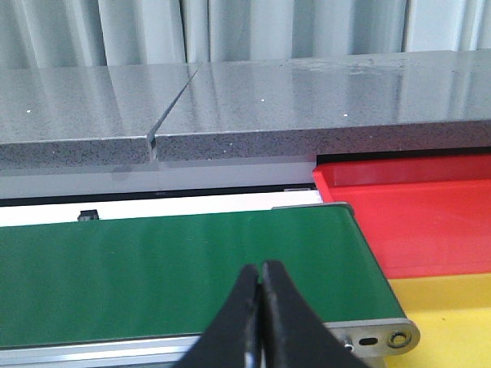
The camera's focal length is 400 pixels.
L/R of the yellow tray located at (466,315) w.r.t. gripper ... right
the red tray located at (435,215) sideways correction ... right by 21.1 centimeters
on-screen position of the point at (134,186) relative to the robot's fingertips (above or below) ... above
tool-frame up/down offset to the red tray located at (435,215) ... down by 13.0 centimeters
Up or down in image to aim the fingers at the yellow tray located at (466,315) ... down
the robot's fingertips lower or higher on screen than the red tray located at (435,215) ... lower
